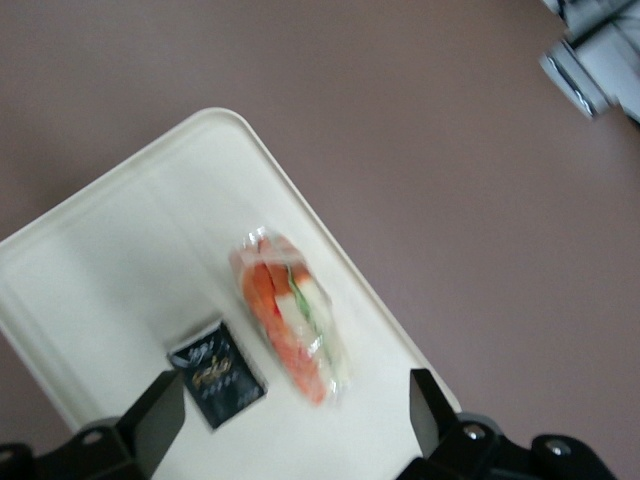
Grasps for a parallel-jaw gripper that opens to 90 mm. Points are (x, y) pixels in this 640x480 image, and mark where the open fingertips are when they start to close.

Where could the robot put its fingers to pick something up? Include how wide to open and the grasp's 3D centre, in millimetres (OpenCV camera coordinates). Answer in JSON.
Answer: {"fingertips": [[248, 322], [328, 284]], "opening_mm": 67, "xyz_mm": [-27, 48, 294]}

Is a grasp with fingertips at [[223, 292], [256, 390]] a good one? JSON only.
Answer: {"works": false, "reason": "finger_hits_object"}

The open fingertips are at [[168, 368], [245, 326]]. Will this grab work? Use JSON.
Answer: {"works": true}

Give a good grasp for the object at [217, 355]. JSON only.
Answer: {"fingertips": [[183, 393], [259, 344]]}

